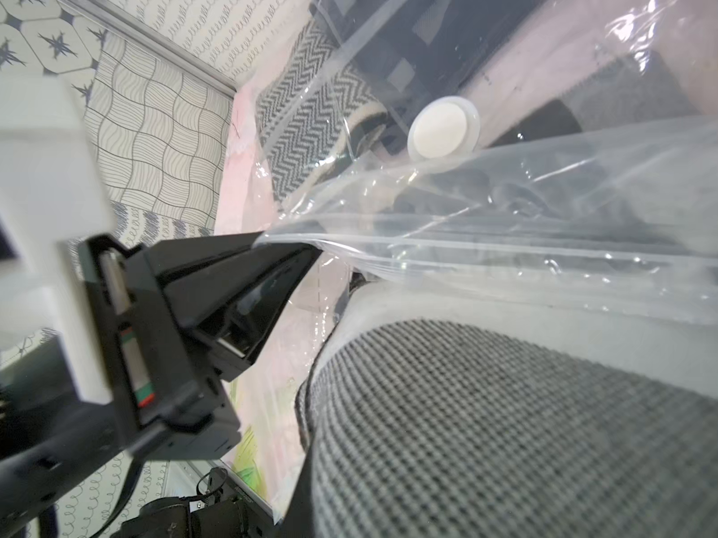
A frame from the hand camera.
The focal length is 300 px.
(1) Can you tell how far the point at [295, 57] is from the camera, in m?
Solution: The depth is 0.436 m.
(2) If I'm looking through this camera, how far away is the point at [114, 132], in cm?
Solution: 55.5 cm or so.
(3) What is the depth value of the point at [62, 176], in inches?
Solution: The depth is 2.4 in.
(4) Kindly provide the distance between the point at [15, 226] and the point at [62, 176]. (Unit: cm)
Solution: Close to 1.4 cm.
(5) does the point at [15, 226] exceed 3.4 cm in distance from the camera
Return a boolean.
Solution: True
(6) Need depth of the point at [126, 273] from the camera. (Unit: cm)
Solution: Looks like 12.5 cm.
